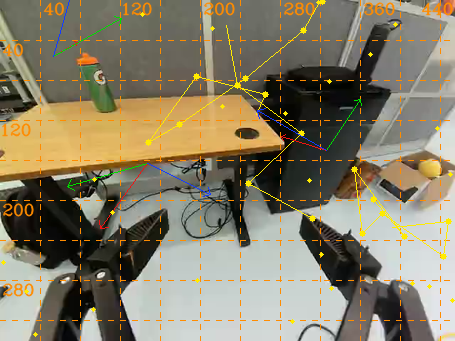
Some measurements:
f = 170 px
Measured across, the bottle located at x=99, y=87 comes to 7 centimeters.
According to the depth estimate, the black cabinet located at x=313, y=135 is 83 centimeters from the camera.
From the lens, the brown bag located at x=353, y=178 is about 122 centimeters away.
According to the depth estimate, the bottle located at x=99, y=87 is 69 centimeters from the camera.
